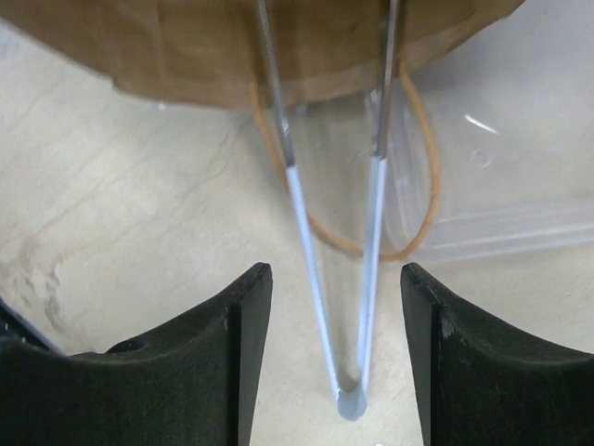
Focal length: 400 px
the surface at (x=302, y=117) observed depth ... 0.233 m
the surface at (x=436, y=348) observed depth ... 0.093 m
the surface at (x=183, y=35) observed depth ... 0.195 m
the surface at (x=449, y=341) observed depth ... 0.082 m
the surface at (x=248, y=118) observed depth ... 0.240 m
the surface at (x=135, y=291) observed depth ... 0.266 m
